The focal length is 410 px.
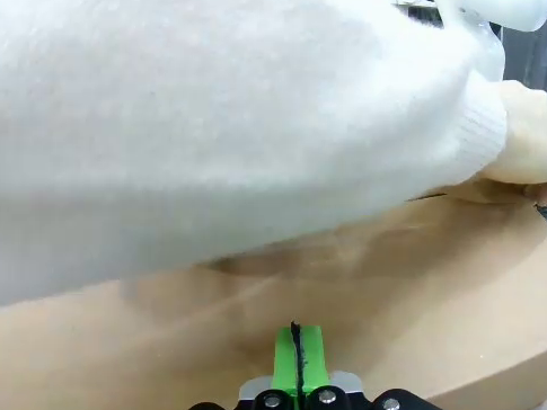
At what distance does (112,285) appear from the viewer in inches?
7.77

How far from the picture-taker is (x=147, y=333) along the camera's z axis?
174 millimetres

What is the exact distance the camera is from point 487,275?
194mm

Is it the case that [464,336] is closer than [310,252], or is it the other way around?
[464,336]

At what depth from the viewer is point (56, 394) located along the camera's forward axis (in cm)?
14.6

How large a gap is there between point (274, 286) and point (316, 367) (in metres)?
0.081

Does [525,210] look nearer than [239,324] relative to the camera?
No

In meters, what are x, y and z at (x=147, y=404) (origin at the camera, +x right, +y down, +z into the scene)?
(-0.050, 0.079, 0.144)

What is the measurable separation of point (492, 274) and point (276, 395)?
151 millimetres

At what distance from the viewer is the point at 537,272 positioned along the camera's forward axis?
0.194 metres

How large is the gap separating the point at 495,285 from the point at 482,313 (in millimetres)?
22

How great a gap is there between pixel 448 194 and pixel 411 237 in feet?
0.169

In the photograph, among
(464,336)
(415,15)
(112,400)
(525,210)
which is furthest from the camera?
(415,15)

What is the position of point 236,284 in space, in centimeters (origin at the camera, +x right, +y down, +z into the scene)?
(-1.8, 3.9, 19.7)

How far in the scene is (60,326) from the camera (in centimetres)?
17.6

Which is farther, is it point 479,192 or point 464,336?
point 479,192

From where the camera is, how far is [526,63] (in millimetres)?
2907

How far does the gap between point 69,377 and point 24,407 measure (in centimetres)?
2.6

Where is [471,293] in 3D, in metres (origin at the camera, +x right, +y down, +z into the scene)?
(0.100, 0.043, 0.186)

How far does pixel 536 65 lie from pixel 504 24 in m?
3.076

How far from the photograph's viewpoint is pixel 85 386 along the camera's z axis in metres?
0.150

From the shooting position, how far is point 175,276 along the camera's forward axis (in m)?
0.201

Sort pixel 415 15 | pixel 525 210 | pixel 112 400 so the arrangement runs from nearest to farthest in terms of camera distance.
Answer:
pixel 112 400
pixel 525 210
pixel 415 15
